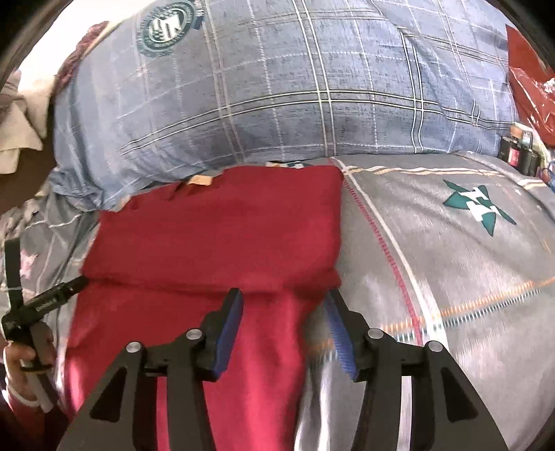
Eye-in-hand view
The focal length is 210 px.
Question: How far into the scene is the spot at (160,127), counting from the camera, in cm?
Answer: ~31.0 cm

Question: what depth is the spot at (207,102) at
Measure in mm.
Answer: ~287 mm

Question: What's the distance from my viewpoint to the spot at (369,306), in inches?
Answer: ~5.3 in

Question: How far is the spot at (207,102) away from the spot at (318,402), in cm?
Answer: ~39.8 cm

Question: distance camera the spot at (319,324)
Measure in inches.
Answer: ~5.3 in

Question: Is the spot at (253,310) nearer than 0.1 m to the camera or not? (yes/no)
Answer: no

